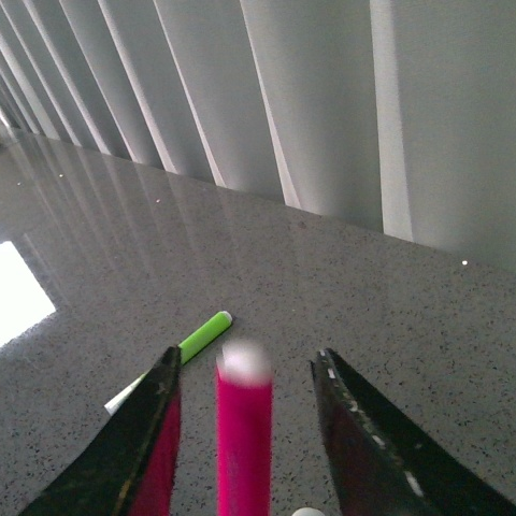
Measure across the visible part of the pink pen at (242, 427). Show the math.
Real size ≈ 1.4 cm
Opposite edges: (216, 427), (271, 427)
Size in the image = 271 − 216 = 55 px
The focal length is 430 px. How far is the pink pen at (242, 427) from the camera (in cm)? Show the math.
Depth = focal length × real size / size in the image = 430 × 1.4 / 55 = 10.9 cm
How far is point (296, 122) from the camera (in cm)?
45.8
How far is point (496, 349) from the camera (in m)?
0.296
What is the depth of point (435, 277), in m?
0.369
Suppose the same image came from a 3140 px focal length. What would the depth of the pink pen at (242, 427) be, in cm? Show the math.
Depth = focal length × real size / size in the image = 3140 × 1.4 / 55 = 79.9 cm
